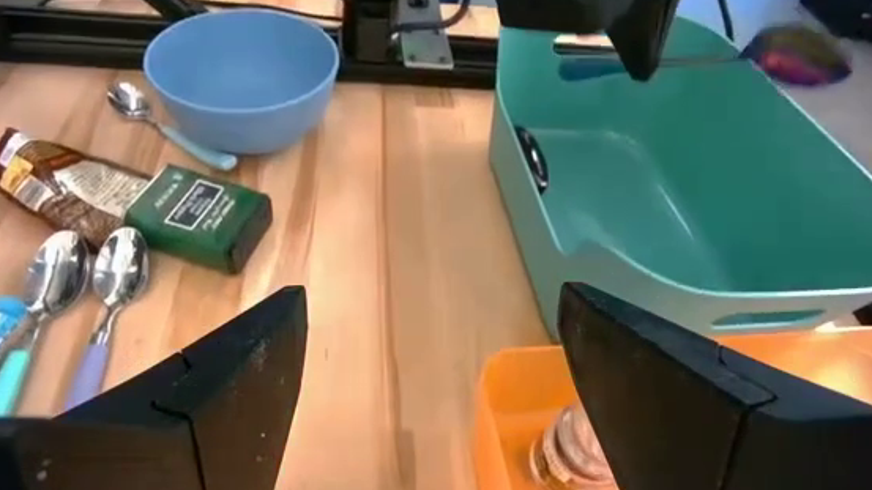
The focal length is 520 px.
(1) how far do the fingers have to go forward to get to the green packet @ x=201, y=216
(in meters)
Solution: 0.232 meters.
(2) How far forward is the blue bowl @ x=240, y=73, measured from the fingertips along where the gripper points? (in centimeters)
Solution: 38.6 centimeters.
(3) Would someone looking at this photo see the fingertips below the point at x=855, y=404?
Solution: No.
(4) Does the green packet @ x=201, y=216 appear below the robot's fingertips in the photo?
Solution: No.
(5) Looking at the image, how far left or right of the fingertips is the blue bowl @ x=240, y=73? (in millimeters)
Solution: 152 millimeters left.
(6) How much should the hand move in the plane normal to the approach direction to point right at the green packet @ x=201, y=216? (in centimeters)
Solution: 14.4 centimeters left, 6.1 centimeters down.
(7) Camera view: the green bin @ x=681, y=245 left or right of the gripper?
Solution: Right.
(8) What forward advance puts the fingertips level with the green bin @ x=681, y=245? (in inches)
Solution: 11.1 inches.
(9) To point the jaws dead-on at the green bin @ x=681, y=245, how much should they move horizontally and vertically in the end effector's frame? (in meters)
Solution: 0.218 meters right, 0.103 meters down.
